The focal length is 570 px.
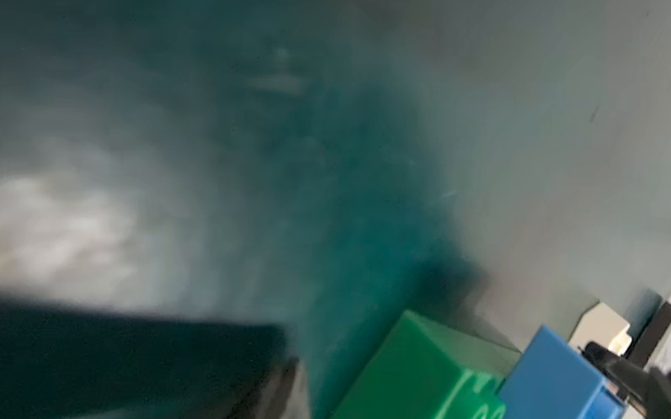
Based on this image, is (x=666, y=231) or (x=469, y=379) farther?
(x=666, y=231)

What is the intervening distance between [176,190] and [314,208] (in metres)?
0.02

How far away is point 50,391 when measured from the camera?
0.08m

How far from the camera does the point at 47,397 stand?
7.7 cm

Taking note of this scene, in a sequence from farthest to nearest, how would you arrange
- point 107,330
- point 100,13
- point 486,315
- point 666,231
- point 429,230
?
point 666,231
point 486,315
point 429,230
point 107,330
point 100,13

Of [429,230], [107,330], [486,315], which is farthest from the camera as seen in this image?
[486,315]

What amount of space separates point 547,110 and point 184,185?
0.09m

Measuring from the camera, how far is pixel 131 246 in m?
0.07

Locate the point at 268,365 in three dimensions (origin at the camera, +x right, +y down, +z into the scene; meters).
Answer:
(-0.009, 0.023, 0.105)

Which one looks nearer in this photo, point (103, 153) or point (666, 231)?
point (103, 153)

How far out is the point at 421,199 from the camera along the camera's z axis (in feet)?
0.35

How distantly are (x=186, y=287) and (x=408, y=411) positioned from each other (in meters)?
0.06

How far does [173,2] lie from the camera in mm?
56

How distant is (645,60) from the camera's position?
15.5 cm

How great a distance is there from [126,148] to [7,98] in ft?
0.04

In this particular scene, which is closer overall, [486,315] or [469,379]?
[469,379]

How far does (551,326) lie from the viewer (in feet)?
0.79

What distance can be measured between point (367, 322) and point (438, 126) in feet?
0.14

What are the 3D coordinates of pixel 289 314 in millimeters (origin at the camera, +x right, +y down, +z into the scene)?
(-6, 15, 100)

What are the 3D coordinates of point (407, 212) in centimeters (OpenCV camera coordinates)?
(1.4, 0.0, 10.7)

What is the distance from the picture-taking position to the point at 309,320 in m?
0.10

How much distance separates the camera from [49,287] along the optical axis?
6.8 cm

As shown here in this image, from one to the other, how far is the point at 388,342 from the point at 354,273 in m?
0.03
